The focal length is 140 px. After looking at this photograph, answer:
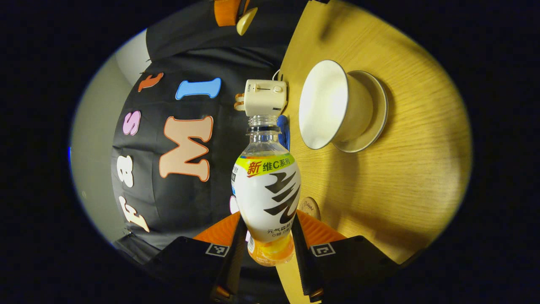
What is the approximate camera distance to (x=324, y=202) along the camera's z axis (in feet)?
0.590

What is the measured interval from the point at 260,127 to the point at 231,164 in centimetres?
61.6

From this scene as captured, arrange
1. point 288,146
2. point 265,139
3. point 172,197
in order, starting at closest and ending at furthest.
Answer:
point 265,139 < point 288,146 < point 172,197

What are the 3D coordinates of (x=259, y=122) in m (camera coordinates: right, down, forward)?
(-0.008, -0.029, 0.107)

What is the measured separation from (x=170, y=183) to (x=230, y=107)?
61.9 centimetres

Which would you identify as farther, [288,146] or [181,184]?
[181,184]

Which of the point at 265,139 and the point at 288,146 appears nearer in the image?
the point at 265,139

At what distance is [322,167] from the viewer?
0.663 feet

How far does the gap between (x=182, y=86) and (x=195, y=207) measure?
0.887 metres

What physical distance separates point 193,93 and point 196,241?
0.910 metres

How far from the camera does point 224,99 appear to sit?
0.724 meters

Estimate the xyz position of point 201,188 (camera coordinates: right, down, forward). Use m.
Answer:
(-0.364, 0.205, 0.641)

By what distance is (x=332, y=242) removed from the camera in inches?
2.48

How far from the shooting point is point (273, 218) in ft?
0.296

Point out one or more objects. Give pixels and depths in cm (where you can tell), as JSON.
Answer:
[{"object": "round coaster", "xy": [310, 207]}, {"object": "water bottle", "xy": [265, 194]}, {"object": "open teacup", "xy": [333, 111]}, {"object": "table", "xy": [405, 177]}, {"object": "toaster", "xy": [263, 98], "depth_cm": 43.3}]

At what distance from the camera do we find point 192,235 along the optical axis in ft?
1.851

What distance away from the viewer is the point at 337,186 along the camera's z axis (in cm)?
15.5

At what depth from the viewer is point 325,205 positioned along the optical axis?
0.174 m
